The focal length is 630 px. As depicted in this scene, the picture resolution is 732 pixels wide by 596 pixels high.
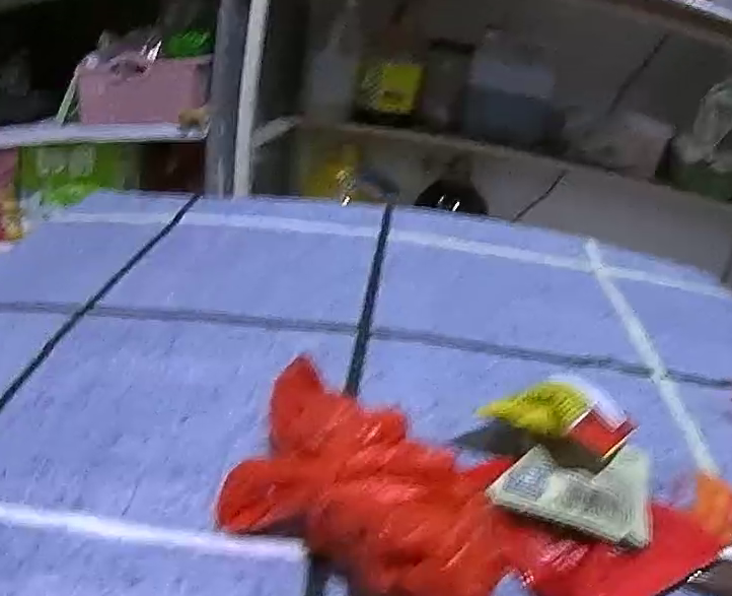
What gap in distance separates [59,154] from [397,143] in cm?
64.8

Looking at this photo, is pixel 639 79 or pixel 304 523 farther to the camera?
pixel 639 79

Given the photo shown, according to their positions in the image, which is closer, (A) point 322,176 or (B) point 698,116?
(B) point 698,116

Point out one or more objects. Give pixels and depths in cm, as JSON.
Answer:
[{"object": "blue checked tablecloth", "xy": [44, 577], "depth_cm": 17.0}, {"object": "crumpled red plastic bag", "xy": [368, 505], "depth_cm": 15.9}]

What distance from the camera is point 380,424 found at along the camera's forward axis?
0.181 metres

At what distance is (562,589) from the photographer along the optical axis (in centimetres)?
16.9

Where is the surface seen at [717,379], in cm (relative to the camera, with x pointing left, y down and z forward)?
(-20.6, 4.1, 32.4)

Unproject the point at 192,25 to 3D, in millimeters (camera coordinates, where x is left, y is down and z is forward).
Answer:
(285, -432, 885)

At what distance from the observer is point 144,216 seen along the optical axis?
47.8 cm

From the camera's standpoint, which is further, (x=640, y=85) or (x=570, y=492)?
(x=640, y=85)

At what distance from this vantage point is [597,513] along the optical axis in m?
0.189

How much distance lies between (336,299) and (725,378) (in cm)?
23.7

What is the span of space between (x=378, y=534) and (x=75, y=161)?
3.436ft

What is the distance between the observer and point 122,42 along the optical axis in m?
0.909

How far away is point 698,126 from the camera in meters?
1.034

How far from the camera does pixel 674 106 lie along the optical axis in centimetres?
117.9

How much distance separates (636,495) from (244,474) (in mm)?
144

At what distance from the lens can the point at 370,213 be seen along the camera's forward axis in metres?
0.508
